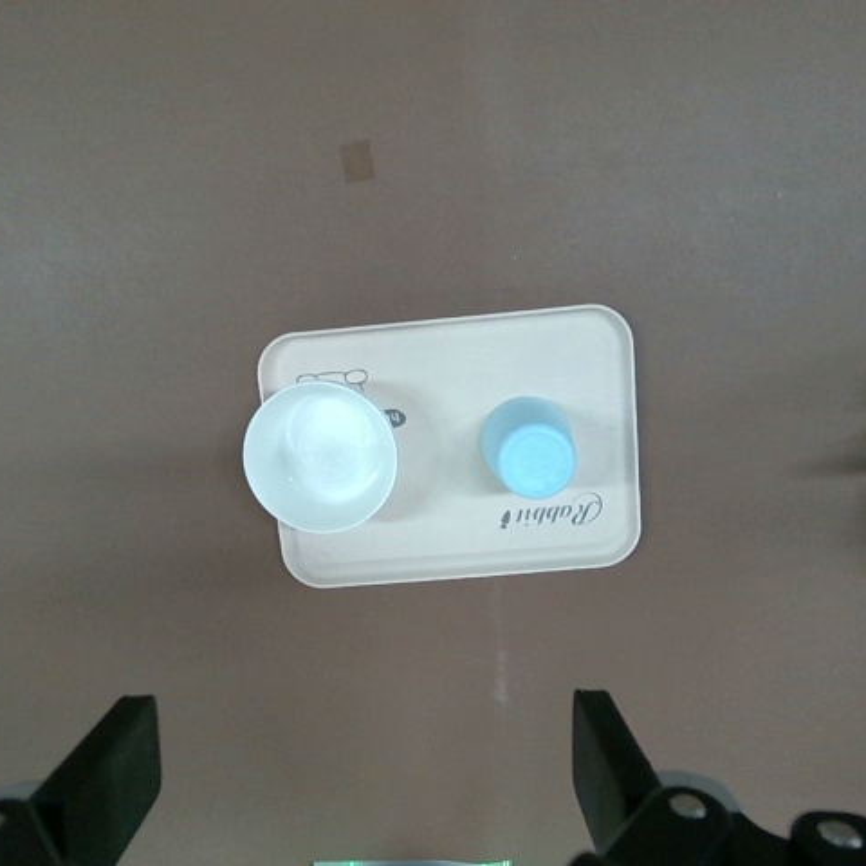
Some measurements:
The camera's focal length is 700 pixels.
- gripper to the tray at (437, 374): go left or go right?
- right
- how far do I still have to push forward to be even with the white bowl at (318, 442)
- 41.5 centimetres
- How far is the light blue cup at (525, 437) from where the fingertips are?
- 34.9 centimetres
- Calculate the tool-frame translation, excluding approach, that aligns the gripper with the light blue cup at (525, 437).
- right: 8.9 centimetres / up: 3.5 centimetres
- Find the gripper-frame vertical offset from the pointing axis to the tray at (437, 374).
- up: 8.0 centimetres
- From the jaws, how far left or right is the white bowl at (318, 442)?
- left: 6.8 centimetres
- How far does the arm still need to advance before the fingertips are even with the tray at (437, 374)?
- 42.2 centimetres
